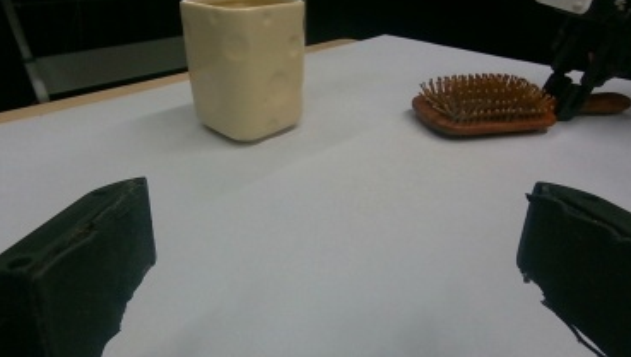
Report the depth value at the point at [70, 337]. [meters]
Approximately 0.061 m
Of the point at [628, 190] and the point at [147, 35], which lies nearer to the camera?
The point at [628, 190]
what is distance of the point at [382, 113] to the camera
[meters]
Approximately 0.396 m
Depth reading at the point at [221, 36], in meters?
Approximately 0.276 m
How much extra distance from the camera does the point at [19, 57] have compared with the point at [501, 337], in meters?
Approximately 1.193 m
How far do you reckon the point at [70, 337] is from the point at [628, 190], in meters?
Approximately 0.355 m
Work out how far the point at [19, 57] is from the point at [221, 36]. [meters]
Approximately 1.564 m
